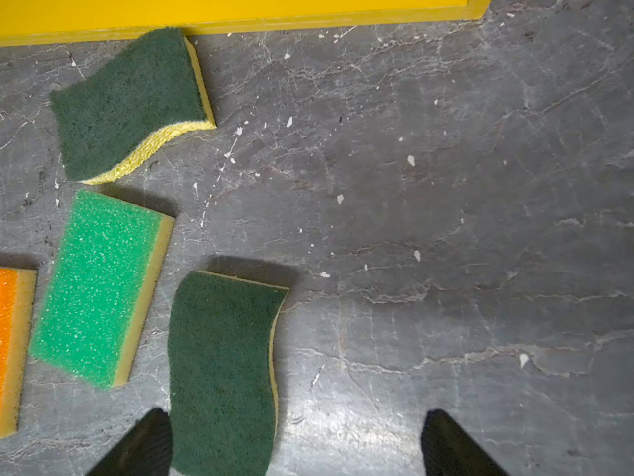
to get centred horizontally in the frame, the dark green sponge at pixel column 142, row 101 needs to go right.
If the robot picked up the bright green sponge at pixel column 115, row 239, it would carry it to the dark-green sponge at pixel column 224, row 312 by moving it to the right in the frame.
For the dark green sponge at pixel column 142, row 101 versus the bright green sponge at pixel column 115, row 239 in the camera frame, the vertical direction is up.
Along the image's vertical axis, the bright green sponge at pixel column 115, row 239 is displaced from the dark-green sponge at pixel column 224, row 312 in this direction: up.
